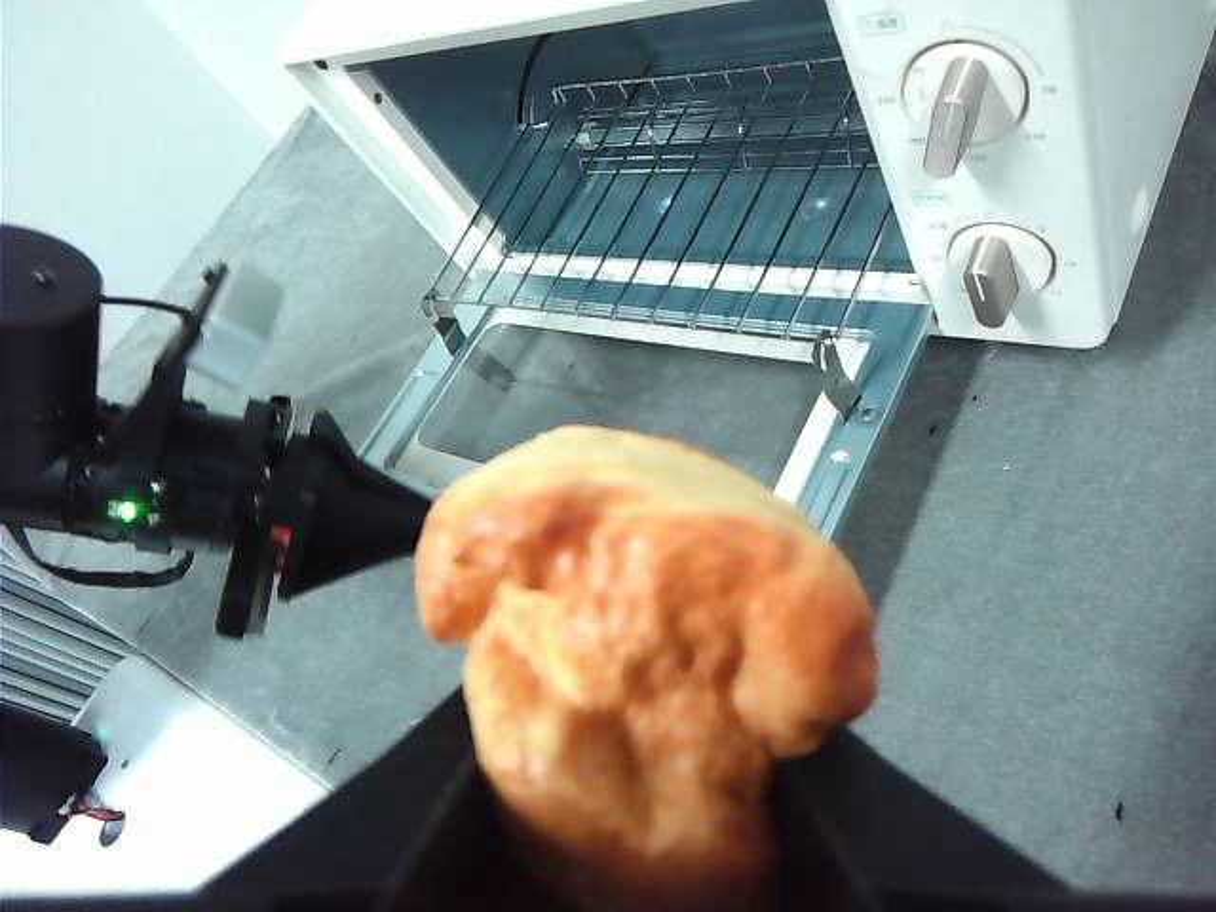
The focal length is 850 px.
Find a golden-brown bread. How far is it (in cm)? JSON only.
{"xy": [639, 667], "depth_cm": 7.8}
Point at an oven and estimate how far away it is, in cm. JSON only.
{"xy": [1064, 171], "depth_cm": 26.9}
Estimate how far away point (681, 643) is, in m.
0.08
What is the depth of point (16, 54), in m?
1.17
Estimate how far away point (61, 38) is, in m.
1.20
